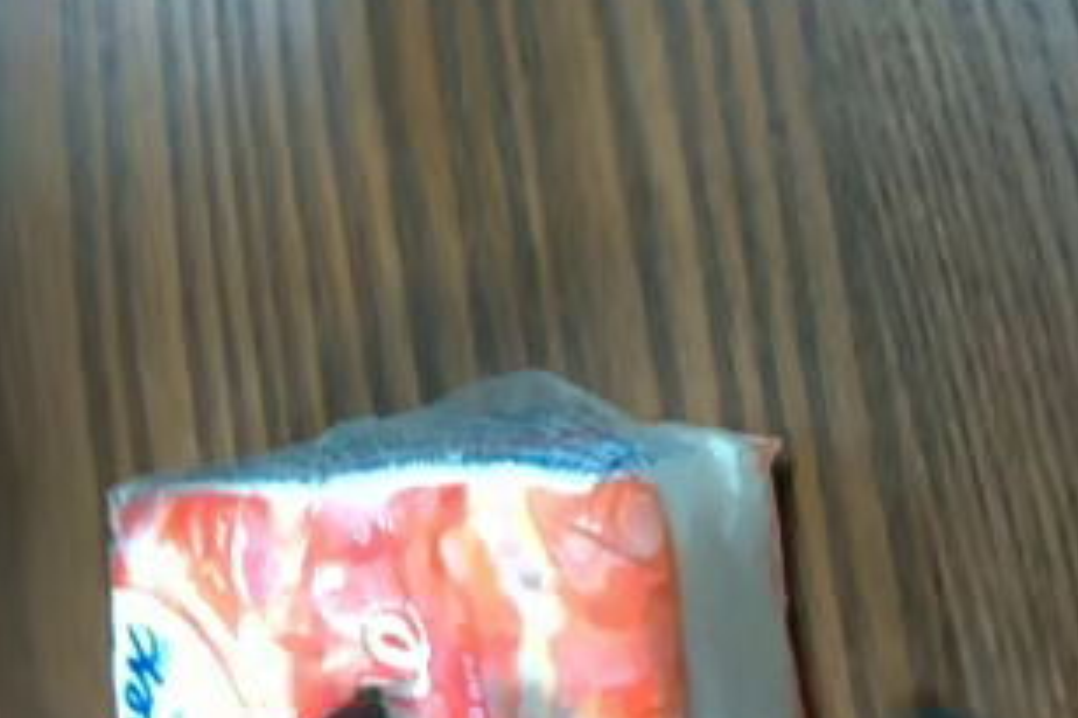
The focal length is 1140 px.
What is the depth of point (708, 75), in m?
0.122
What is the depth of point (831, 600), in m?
0.115
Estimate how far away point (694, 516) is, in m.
0.098
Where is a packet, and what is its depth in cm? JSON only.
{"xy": [498, 558], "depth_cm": 9.3}
